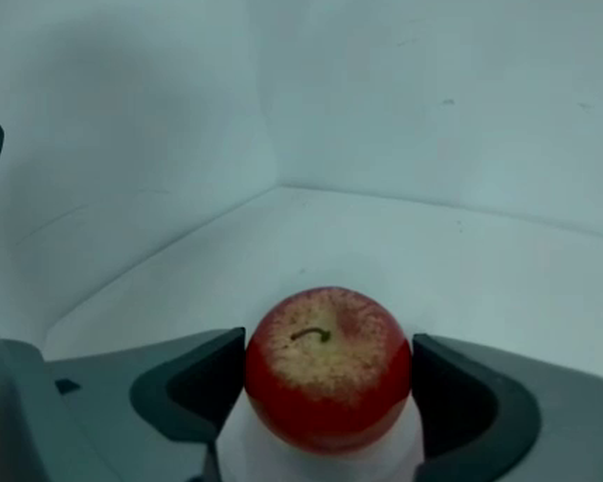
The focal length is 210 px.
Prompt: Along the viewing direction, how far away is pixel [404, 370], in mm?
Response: approximately 67 mm

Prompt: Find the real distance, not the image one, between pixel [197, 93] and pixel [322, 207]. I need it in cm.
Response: approximately 35.7 cm

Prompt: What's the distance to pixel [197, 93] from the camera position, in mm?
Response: approximately 368 mm

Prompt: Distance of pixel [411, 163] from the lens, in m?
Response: approximately 0.286 m

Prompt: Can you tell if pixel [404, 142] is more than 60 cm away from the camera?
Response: nope

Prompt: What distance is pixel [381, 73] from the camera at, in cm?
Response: approximately 24.1 cm

